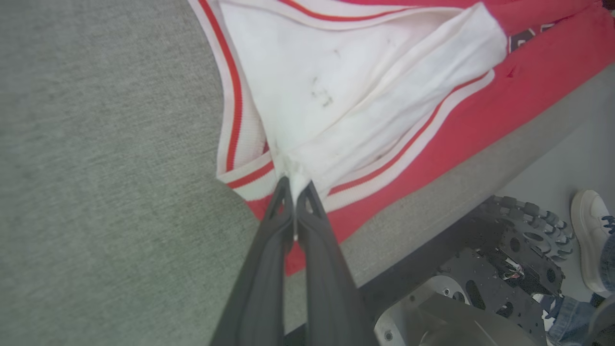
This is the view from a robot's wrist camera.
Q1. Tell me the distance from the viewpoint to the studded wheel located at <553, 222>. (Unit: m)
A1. About 0.394 metres.

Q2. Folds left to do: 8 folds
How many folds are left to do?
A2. There are 8 folds left to do.

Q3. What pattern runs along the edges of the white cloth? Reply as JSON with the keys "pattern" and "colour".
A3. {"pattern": "stripe", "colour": "red"}

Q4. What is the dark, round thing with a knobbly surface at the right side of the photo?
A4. A studded wheel

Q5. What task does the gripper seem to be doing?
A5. Handling or folding cloth

